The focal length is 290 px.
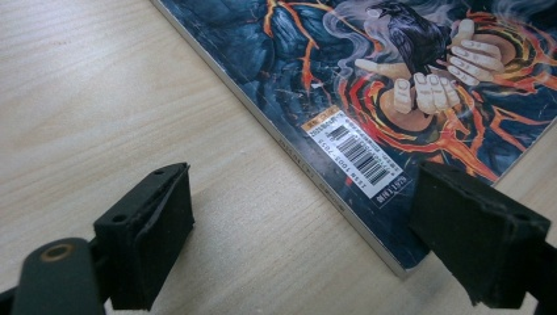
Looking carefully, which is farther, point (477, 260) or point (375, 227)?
point (375, 227)

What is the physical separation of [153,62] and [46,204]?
0.252 feet

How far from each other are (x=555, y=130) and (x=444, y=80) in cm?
6.0

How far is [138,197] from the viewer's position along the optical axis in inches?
2.73

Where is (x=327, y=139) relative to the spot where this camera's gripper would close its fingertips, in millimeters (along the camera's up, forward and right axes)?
(15, 2, 10)

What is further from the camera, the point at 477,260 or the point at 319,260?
the point at 319,260

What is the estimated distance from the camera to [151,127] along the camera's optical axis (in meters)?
0.12

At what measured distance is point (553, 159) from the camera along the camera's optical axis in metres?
0.13

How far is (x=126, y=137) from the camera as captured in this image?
0.384 feet

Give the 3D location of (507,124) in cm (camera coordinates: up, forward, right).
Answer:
(1.5, 12.7, 10.3)

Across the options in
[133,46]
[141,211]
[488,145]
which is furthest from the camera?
[133,46]

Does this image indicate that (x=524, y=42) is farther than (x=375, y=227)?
Yes

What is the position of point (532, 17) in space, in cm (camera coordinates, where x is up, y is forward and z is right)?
(8.3, 16.8, 15.0)

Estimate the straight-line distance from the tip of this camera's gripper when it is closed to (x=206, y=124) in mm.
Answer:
47

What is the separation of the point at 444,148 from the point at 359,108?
39 millimetres

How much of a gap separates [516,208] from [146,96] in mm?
136

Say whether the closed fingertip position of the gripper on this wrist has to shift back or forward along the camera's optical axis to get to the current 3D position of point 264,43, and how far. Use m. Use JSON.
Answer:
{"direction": "forward", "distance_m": 0.027}

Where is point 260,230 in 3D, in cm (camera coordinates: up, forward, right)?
(-2.6, 10.3, -0.6)

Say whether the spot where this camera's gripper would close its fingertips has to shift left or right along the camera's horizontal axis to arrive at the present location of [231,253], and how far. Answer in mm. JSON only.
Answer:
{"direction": "left", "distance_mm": 26}

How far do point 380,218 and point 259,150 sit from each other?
5.4 centimetres

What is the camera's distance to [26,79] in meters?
0.13

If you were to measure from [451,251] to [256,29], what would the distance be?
128 mm

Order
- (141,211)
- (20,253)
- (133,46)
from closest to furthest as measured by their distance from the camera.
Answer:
(141,211)
(20,253)
(133,46)

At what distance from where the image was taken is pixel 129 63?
5.41 inches

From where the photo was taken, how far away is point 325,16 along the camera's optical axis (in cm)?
15.6

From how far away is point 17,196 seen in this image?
3.99 inches

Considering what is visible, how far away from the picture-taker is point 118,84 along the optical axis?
0.427 feet
